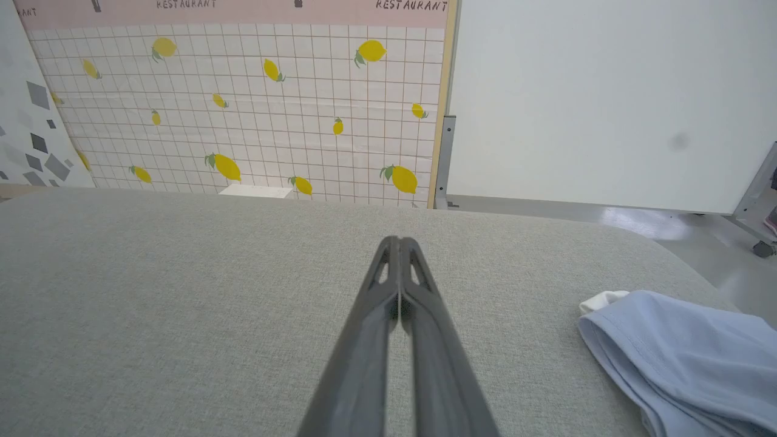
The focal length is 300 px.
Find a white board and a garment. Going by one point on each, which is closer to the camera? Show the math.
White board: pixel (614, 94), depth ≈ 92.2 cm
Garment: pixel (605, 298), depth ≈ 25.9 cm
Comparison: 25.9 < 92.2
Answer: garment
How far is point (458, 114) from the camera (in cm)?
100.5
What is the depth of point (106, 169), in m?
1.069
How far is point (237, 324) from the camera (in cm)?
25.0
